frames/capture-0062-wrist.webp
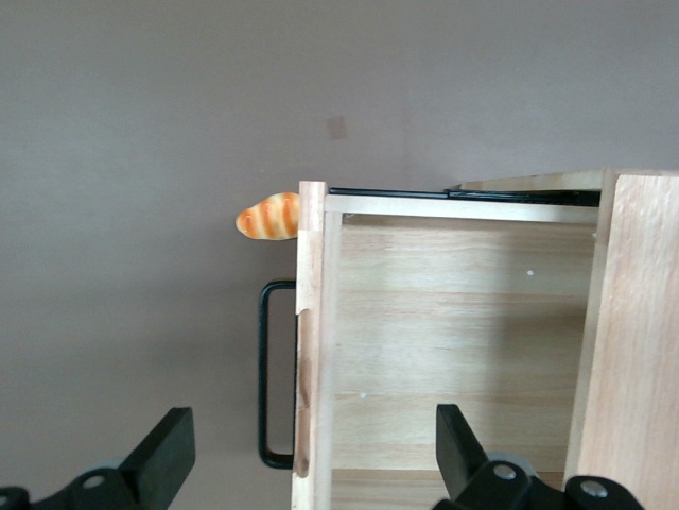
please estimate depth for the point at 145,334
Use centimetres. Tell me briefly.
It's about 60.6cm away.
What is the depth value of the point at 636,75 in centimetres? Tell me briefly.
Depth: 56.9cm.
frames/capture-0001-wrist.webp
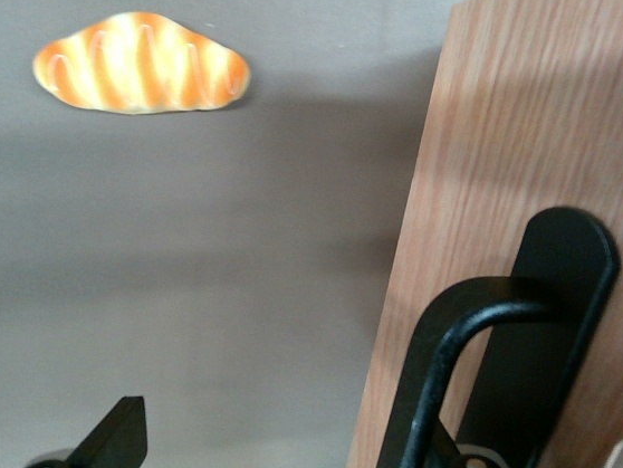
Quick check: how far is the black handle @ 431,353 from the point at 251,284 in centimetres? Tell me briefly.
Roughly 27.6cm in a straight line.
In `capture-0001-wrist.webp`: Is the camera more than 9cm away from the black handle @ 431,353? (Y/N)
Y
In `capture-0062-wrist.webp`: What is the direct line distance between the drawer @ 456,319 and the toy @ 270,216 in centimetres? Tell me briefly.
Looks like 28.1cm.
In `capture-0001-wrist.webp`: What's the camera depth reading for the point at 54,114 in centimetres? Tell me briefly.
30.6cm from the camera.
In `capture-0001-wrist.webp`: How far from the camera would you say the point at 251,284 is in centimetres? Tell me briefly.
Roughly 38.3cm.
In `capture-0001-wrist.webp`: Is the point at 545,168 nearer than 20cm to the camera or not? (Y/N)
Y
